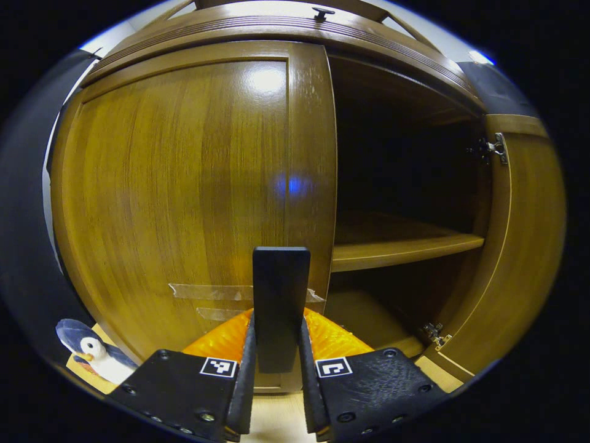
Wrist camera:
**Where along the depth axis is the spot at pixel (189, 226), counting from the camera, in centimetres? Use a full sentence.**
The distance from the camera to the spot at pixel (189, 226) is 11.7cm.

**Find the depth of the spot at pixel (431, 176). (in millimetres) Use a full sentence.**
In this image, the depth of the spot at pixel (431, 176) is roughly 283mm.

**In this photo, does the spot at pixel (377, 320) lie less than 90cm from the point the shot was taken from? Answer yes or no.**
Yes.

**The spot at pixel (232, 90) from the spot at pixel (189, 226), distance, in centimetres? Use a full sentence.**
In the real scene, the spot at pixel (232, 90) and the spot at pixel (189, 226) are separated by 10.9cm, point to point.

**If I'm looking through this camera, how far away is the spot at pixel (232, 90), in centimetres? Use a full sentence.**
From where the picture was taken, the spot at pixel (232, 90) is about 9.9cm away.

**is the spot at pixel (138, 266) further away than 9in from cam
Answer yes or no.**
No.

